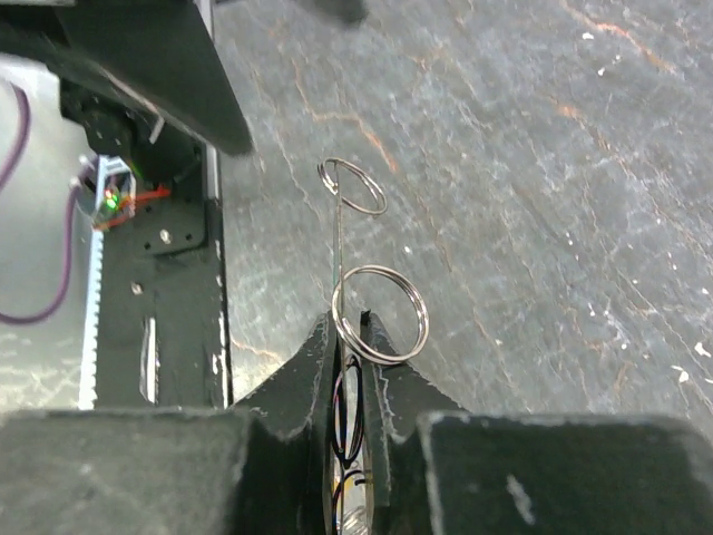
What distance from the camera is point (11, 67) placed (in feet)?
1.063

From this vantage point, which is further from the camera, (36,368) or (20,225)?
(20,225)

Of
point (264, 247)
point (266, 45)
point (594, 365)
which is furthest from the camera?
point (266, 45)

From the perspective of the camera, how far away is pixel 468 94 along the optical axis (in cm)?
46.3

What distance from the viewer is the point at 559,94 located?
448 mm

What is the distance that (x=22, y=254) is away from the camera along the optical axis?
0.464 meters

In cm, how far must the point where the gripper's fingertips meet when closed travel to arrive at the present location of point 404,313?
24.1

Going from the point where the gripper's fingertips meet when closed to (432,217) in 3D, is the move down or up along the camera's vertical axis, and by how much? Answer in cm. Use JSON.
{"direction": "up", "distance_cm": 6.0}

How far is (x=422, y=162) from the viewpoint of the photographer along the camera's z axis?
1.445 feet

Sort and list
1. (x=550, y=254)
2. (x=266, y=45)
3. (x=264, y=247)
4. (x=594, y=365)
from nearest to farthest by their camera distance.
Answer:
(x=594, y=365)
(x=550, y=254)
(x=264, y=247)
(x=266, y=45)

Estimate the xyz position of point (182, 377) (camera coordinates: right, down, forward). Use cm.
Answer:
(-14.2, 8.9, 39.1)

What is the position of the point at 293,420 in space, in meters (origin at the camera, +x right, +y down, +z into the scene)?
(-0.009, 0.023, 0.072)

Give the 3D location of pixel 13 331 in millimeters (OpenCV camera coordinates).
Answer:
(-309, 58, 431)

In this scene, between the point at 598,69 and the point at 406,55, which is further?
the point at 406,55

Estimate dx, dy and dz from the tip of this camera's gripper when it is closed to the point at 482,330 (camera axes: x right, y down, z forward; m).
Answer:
(0.100, 0.031, 0.222)

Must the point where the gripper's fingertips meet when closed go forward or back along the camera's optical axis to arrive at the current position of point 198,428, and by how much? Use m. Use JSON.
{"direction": "back", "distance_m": 0.117}

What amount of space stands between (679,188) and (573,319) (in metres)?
0.148

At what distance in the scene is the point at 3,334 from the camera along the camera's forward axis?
431 millimetres

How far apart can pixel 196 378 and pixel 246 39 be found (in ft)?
1.243

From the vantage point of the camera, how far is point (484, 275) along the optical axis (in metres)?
0.389

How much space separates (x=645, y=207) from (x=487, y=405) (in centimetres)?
20.9

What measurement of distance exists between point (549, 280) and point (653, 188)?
12.1 cm

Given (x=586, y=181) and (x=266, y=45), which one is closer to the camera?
(x=586, y=181)

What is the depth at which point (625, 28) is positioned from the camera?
468mm

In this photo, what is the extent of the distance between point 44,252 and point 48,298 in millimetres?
51

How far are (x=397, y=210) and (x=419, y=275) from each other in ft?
0.215

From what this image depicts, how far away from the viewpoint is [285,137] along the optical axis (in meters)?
0.476
